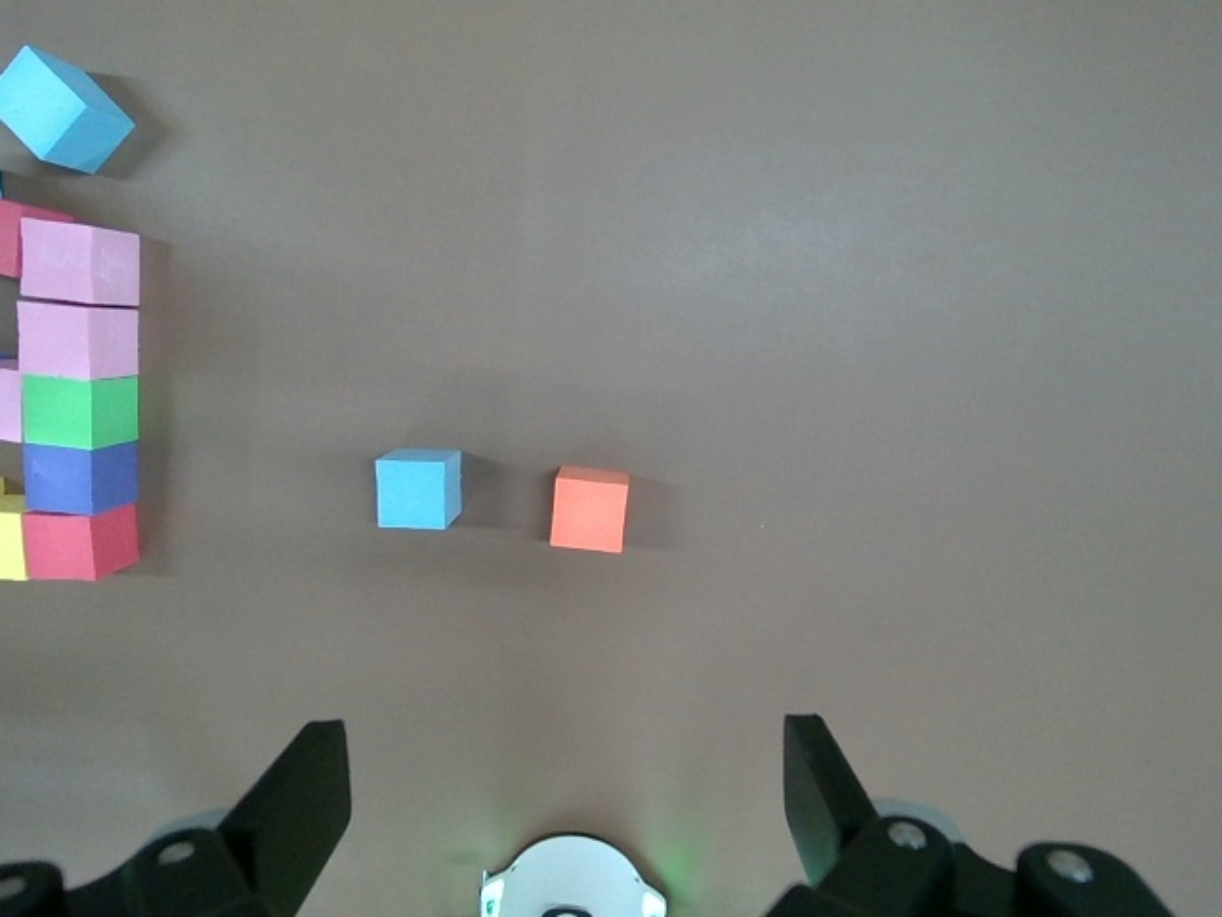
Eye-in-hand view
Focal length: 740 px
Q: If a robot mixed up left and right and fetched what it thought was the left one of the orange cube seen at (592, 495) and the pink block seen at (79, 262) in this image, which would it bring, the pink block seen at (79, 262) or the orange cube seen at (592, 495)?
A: The orange cube.
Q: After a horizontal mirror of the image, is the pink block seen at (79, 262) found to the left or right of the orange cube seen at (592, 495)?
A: Right.
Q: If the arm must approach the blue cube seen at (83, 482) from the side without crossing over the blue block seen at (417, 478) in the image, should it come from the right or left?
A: Left.
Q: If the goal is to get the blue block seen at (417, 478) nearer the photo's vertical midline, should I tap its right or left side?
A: Left.
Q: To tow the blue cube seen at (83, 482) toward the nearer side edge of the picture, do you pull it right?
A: No.
